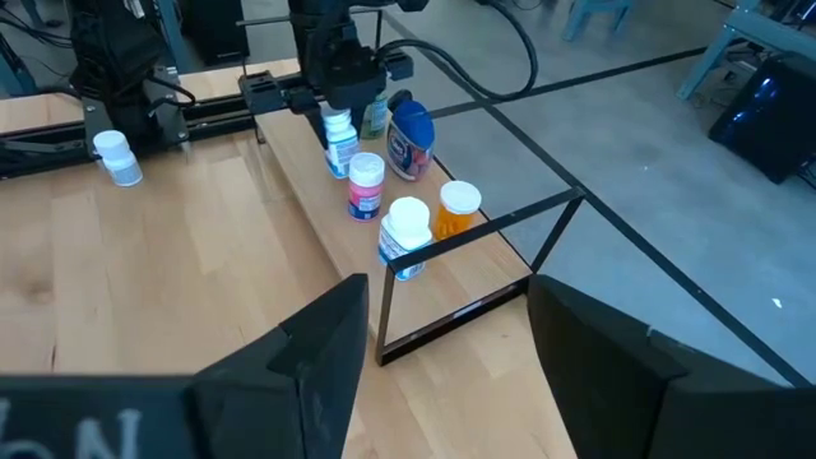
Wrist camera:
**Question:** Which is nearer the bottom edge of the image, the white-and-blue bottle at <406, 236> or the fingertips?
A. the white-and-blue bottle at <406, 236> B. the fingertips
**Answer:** B.

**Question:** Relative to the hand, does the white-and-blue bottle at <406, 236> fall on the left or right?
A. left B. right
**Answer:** A.

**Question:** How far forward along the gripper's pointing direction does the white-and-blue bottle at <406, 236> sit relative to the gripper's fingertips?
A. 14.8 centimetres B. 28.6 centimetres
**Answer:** B.

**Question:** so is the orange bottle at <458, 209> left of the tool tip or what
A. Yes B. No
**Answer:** B.

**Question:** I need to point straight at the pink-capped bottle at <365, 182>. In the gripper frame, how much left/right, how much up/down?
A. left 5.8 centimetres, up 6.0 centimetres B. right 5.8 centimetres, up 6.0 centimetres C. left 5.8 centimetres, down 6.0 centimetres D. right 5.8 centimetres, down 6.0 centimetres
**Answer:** C.

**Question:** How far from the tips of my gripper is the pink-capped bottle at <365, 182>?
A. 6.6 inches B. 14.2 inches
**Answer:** B.

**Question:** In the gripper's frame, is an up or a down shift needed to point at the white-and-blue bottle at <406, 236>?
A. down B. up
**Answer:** A.

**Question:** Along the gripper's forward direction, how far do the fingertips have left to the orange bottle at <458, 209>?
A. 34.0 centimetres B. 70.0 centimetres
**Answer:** A.

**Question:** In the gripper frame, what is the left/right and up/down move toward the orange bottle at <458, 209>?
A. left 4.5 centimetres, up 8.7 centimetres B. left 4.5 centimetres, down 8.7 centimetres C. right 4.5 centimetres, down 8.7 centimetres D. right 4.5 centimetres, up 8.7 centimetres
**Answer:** C.

